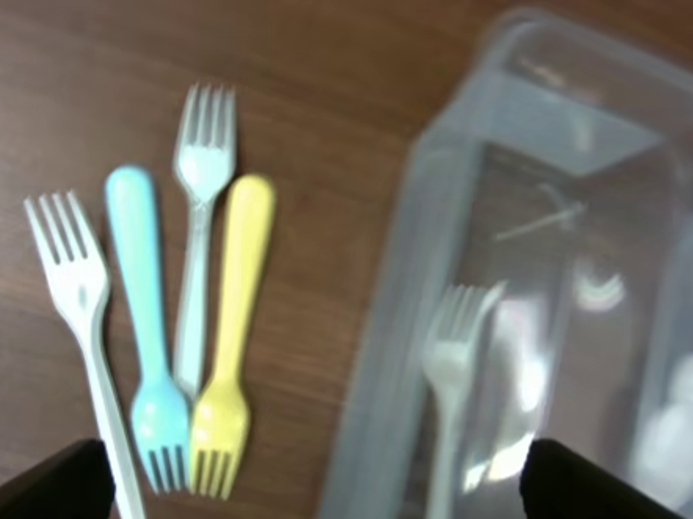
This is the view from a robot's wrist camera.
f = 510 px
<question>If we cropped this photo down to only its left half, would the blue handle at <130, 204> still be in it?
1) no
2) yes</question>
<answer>2</answer>
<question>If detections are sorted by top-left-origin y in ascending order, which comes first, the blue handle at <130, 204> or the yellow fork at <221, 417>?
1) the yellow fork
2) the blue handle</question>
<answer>2</answer>
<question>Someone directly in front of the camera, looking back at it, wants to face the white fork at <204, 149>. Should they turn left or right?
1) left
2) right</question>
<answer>2</answer>
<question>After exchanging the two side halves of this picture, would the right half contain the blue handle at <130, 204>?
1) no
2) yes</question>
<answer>2</answer>
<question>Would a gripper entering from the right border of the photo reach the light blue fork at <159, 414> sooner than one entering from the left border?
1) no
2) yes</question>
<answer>1</answer>
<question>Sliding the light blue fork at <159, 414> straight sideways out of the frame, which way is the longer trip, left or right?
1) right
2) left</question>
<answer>1</answer>
